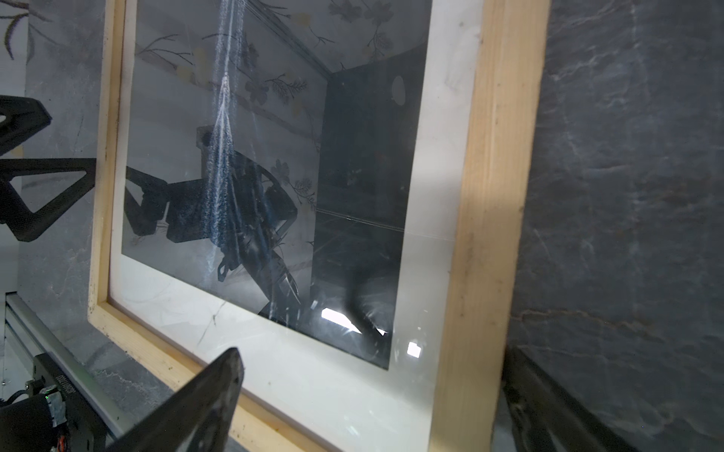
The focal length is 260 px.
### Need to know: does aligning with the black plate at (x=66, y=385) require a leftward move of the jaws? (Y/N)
Y

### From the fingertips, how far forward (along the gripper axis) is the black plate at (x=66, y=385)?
roughly 12.9 centimetres

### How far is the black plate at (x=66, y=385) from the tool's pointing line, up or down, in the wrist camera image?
down 21.6 centimetres

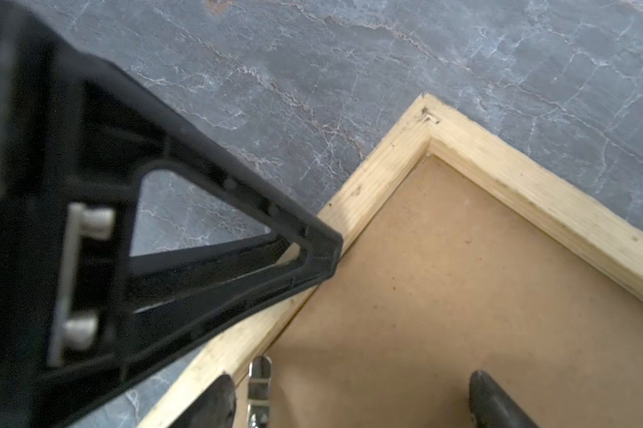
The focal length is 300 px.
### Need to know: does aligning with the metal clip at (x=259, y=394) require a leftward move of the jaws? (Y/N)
Y

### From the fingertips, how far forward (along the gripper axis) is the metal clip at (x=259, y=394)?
roughly 0.8 centimetres

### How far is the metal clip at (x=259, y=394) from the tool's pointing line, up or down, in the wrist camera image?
down 1.2 centimetres

